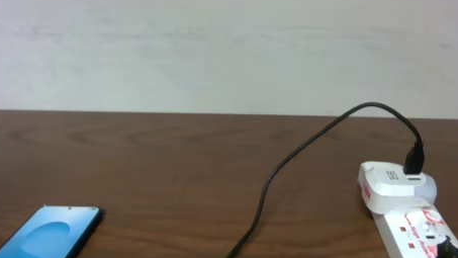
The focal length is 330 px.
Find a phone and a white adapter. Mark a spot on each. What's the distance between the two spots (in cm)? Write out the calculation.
Phone: pixel (34, 257), depth ≈ 30.7 cm
White adapter: pixel (398, 193), depth ≈ 33.5 cm
Difference in the image plane ≈ 36.0 cm
Depth difference = 33.5 - 30.7 = 2.8 cm
Distance = √(difference in the image plane² + depth difference²) = √(36.0² + 2.8²) = 36.1 cm
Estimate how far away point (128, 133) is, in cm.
55.4
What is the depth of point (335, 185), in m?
0.426
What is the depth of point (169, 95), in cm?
60.8
